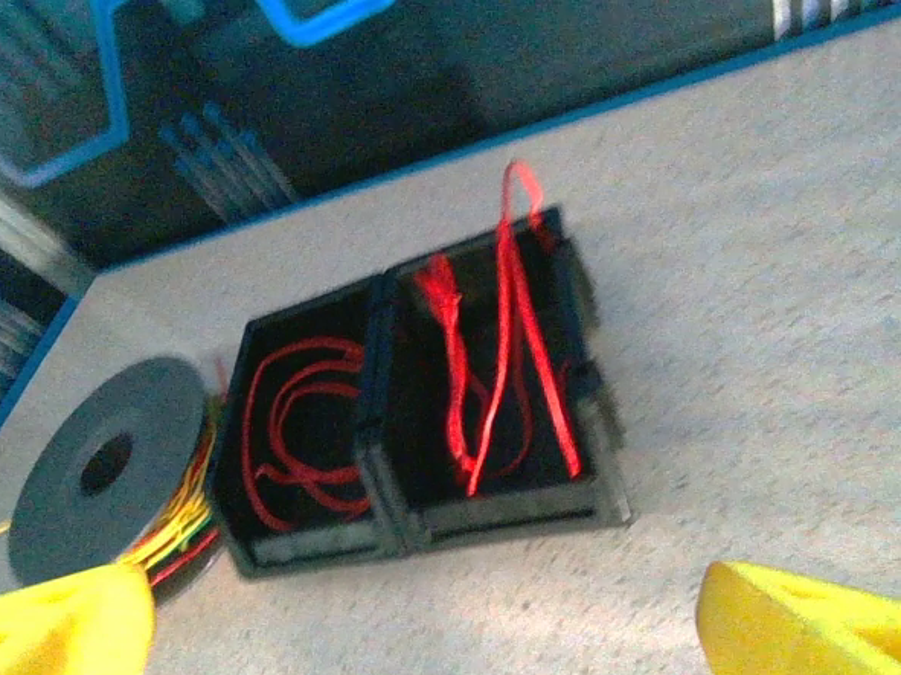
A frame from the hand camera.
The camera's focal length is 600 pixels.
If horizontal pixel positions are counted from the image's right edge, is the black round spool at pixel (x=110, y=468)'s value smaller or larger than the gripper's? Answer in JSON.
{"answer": "larger"}
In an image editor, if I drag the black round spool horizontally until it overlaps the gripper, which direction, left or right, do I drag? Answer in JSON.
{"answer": "right"}
